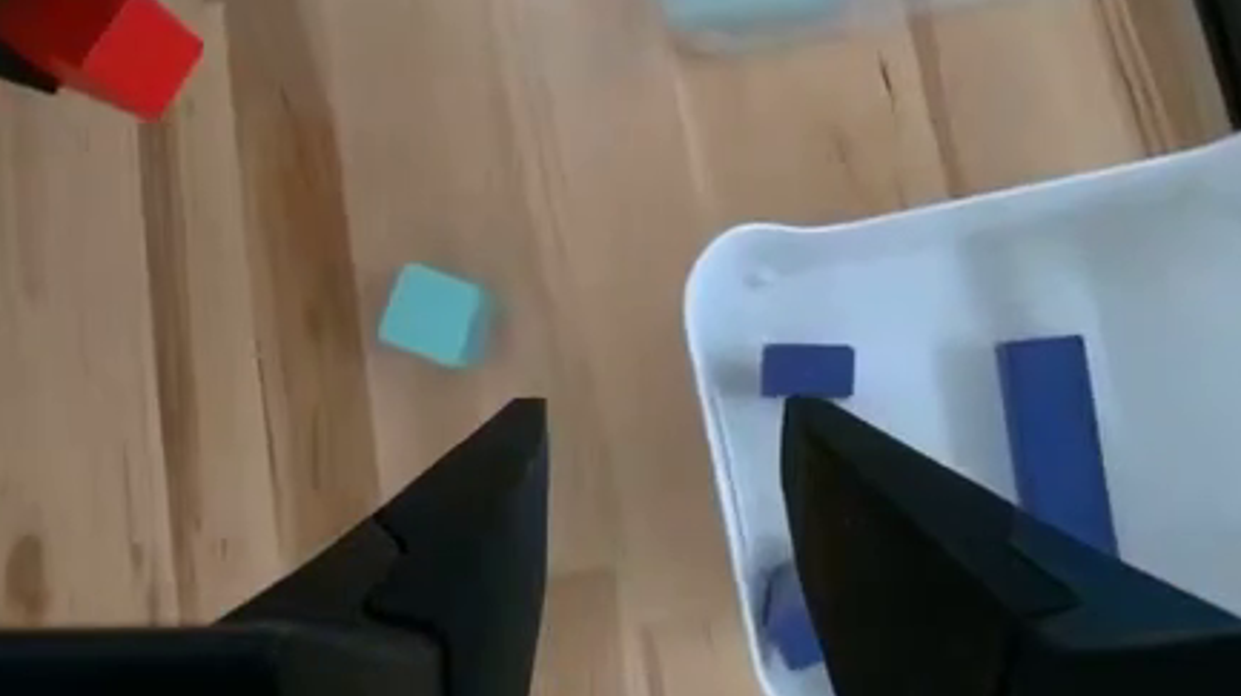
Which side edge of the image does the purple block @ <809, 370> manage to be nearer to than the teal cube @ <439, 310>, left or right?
Right.
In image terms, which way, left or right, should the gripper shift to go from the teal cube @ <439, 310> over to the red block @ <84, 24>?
Left.
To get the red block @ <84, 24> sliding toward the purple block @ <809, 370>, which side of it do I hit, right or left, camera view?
Left.
